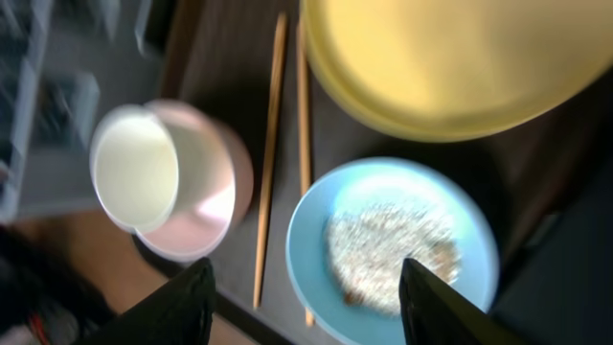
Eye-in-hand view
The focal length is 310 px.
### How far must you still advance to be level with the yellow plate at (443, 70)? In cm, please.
Roughly 14.0 cm.

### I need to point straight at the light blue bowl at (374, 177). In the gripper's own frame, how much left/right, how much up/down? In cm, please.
4.7 cm to the right, 2.1 cm down.

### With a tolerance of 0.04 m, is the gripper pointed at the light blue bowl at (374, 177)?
Nope.

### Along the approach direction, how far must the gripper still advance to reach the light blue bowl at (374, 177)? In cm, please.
Roughly 12.0 cm.

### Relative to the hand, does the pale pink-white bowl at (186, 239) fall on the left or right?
Left.

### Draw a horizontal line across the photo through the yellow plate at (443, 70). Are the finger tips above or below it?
Below.

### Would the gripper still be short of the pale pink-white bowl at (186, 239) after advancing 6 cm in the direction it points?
Yep.

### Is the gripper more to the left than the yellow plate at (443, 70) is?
Yep.

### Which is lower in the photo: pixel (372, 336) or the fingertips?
Pixel (372, 336).

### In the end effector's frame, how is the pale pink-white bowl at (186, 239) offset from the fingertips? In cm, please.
9.0 cm to the left, 7.4 cm down, 12.1 cm forward.

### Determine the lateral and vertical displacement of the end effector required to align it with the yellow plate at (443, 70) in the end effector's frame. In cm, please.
9.1 cm to the right, 4.7 cm up.

